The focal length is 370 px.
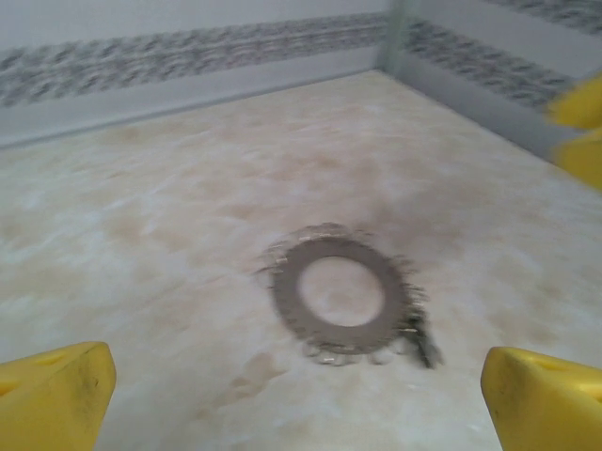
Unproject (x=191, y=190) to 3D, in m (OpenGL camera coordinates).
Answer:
(-0.128, 0.047, -0.457)

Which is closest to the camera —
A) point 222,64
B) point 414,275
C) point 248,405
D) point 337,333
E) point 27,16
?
point 248,405

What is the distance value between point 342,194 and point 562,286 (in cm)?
27.1

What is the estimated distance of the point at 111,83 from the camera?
0.541 meters

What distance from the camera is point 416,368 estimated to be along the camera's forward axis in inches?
12.64

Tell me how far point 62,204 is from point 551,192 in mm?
660

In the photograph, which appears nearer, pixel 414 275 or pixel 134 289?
pixel 134 289

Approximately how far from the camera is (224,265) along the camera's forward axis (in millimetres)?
379

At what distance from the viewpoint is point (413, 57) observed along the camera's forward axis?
817 millimetres

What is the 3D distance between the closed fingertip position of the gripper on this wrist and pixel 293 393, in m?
0.223

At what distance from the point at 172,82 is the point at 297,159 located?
252 millimetres

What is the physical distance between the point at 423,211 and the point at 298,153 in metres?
0.194

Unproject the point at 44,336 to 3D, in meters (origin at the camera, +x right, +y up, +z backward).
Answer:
(-0.208, -0.090, -0.304)

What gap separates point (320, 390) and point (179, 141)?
15.44 inches

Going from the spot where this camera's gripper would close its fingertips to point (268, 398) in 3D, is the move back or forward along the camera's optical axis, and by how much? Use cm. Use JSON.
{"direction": "forward", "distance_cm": 19.6}

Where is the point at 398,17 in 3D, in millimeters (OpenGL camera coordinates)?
(224, 457, -792)

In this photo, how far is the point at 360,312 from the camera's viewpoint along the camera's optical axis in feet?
1.172

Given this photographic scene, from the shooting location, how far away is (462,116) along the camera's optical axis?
772 millimetres

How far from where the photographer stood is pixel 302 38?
70.0 cm

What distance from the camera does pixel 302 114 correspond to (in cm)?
63.1

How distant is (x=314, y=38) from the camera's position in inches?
28.21

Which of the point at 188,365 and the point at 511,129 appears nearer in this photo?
the point at 188,365

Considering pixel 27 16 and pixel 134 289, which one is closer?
pixel 134 289

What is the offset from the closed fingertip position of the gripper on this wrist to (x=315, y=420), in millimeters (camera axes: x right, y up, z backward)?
(15, -113, -188)

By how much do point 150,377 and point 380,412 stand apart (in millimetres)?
185

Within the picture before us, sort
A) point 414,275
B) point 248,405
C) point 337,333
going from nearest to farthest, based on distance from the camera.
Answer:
point 248,405
point 337,333
point 414,275

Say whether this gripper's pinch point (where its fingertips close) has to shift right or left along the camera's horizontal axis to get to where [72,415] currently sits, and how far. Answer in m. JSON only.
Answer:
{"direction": "left", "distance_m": 0.049}
